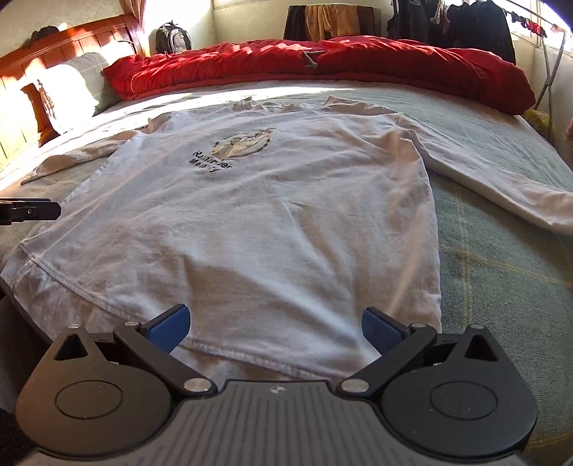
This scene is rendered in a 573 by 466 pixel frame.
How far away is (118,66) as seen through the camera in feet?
3.014

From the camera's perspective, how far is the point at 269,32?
1.890 m

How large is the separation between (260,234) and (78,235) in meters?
0.210

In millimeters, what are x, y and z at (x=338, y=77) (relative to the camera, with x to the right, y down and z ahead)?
(183, -509, 677)

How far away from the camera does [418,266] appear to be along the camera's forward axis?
0.558 feet

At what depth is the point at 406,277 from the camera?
167 millimetres

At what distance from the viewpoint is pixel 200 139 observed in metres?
0.361

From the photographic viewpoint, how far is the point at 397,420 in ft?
0.140

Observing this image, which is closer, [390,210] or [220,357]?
[220,357]

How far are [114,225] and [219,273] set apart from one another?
145mm

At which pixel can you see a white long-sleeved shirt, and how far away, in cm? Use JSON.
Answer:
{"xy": [272, 215], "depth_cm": 22.7}

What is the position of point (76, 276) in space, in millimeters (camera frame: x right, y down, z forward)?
(-190, 28, 200)

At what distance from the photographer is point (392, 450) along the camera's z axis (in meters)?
0.036

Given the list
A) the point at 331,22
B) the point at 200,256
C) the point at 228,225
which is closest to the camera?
the point at 200,256

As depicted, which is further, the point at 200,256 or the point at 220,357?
the point at 200,256

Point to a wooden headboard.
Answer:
(71, 46)

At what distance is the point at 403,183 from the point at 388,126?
0.154m

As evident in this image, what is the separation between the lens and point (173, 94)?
79.5cm

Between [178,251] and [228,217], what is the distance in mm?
53
